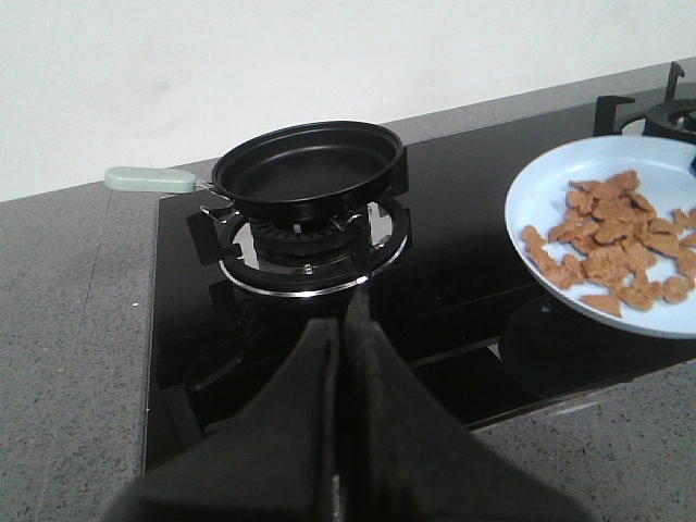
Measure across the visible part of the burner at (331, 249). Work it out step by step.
Physical span ≈ 16.7 cm
Opposite edges: (219, 262), (406, 241)
Apparent span = √((406 - 219)² + (262 - 241)²) = 188 px
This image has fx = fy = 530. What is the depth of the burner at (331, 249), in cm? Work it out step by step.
Depth = focal length × physical span / apparent span = 530 × 16.7 / 188 = 47.1 cm
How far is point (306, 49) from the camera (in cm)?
68.8
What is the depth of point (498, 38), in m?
0.752
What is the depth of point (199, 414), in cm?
34.6
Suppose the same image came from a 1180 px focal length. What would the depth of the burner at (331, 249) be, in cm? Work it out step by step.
Depth = focal length × physical span / apparent span = 1180 × 16.7 / 188 = 104.8 cm
